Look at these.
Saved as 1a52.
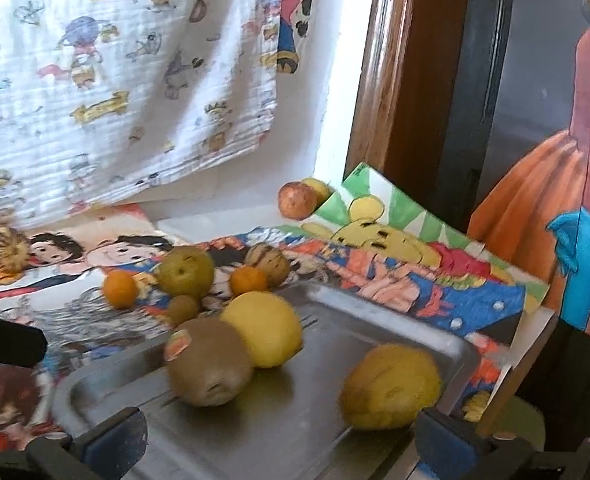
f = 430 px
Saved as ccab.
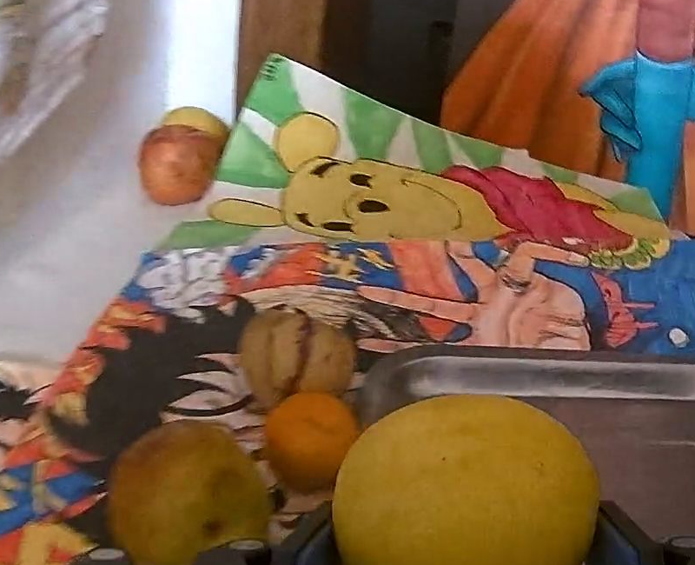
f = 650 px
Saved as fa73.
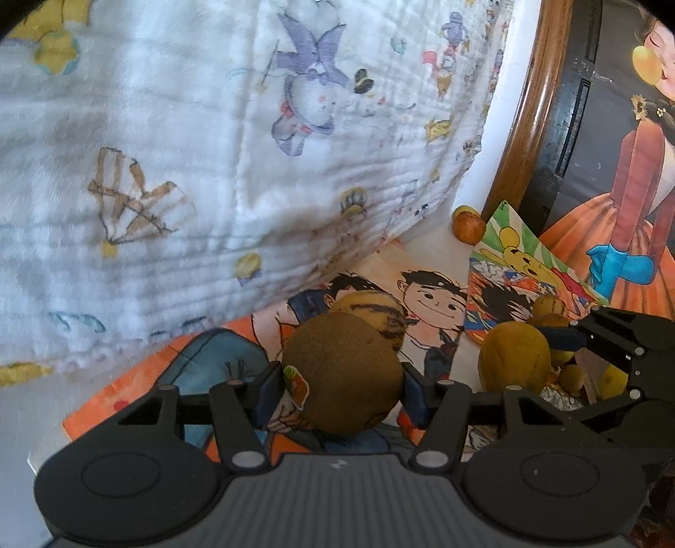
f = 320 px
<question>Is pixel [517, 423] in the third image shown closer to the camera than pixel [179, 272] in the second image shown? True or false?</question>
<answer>True.</answer>
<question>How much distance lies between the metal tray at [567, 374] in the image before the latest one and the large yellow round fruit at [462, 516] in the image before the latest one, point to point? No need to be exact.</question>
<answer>20 centimetres.</answer>
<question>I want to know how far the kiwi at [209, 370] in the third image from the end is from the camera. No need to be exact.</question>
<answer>25 centimetres.</answer>
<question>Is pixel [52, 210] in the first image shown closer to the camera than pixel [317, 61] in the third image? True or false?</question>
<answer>False.</answer>
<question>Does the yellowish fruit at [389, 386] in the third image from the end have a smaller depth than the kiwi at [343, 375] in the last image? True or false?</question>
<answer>False.</answer>
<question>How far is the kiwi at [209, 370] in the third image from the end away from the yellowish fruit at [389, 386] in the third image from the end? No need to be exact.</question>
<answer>11 centimetres.</answer>
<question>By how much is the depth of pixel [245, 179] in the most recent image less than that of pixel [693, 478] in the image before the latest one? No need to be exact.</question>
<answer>13 centimetres.</answer>
